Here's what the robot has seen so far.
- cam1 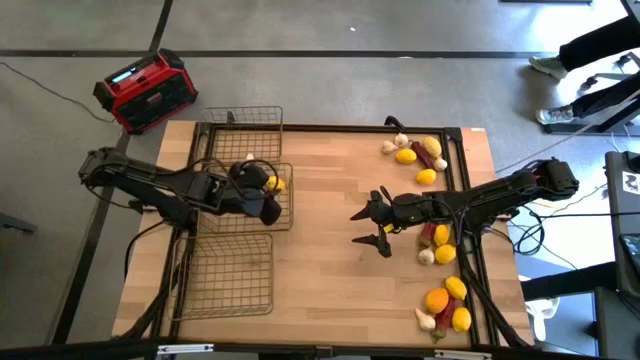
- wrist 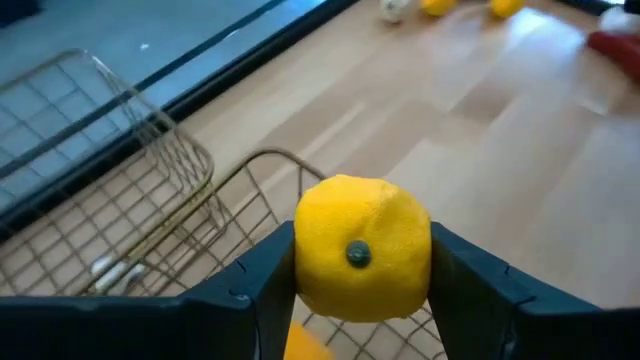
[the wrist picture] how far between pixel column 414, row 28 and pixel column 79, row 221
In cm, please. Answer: 50.4 cm
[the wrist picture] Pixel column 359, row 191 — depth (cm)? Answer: 9.7 cm
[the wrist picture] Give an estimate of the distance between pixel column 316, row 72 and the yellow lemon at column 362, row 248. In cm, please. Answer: 39.6 cm
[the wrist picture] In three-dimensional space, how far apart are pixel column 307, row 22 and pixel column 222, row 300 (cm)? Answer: 49.4 cm
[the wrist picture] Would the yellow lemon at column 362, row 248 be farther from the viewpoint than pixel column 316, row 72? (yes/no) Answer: no
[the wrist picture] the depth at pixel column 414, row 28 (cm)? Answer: 48.3 cm
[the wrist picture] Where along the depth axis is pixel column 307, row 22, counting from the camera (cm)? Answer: 47.8 cm
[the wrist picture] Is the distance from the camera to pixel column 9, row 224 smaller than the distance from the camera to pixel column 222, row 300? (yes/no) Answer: no
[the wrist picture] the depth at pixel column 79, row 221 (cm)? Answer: 34.7 cm
